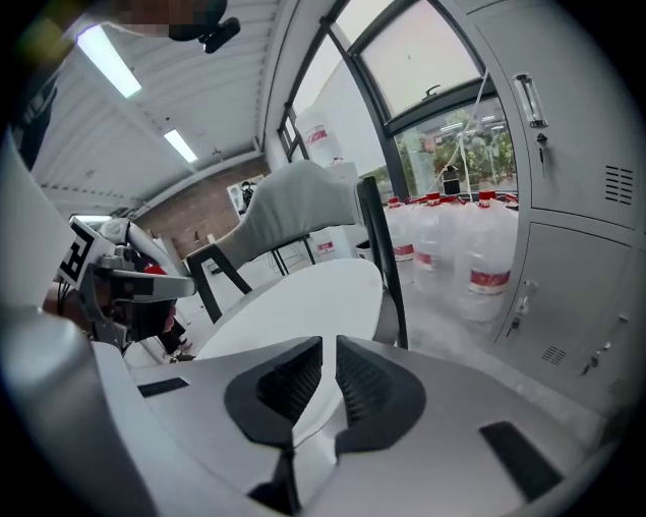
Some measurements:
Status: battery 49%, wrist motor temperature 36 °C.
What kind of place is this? An indoor room with lockers
What depth would a depth sensor at the camera report for the point located at (299, 207)? Approx. 53.8 centimeters
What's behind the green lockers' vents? The lockers are grey, not green, and what's behind their vents can't be seen.
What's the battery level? 49%
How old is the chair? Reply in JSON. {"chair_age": null, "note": "can't tell from the photo"}
